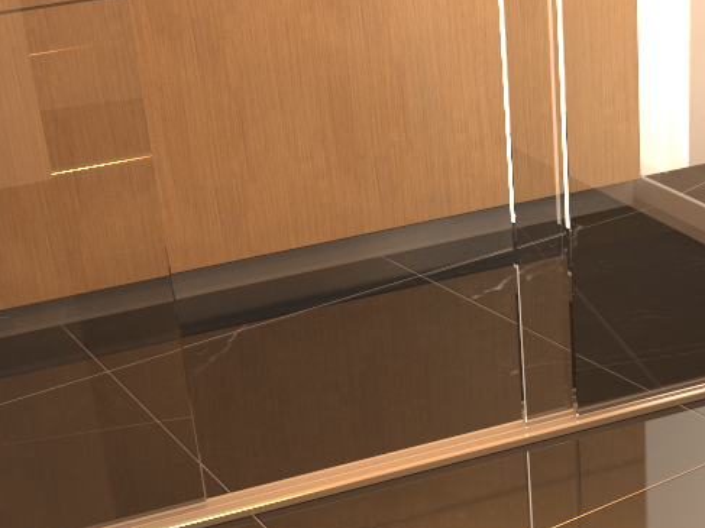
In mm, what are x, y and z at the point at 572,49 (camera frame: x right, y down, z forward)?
(444, -432, 2609)

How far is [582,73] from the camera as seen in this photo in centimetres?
263

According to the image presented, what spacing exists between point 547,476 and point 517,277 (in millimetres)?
428

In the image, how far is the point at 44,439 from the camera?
2525 millimetres

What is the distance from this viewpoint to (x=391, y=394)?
10.3 ft

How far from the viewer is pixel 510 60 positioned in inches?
102

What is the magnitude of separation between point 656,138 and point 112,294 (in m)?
1.18

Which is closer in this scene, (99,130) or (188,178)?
(99,130)

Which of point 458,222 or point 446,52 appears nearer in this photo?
point 446,52

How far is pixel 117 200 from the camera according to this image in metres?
2.43

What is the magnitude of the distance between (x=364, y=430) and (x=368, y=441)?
58mm

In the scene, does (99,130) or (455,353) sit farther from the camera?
(455,353)

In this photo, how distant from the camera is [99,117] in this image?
2.37 meters

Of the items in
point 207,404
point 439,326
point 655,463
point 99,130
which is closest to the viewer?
point 99,130

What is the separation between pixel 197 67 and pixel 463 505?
1.59 meters

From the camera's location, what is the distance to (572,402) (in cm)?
291

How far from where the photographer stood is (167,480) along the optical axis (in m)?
2.64

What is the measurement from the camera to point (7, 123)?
2.32 meters

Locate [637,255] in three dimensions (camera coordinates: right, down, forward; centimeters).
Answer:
(62, -2, 281)

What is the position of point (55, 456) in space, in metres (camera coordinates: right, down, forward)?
(-0.59, 0.38, 2.54)

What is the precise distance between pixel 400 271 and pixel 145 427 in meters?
1.48

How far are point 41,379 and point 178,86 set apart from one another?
137 cm

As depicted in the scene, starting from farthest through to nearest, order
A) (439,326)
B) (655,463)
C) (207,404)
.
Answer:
(439,326) → (207,404) → (655,463)
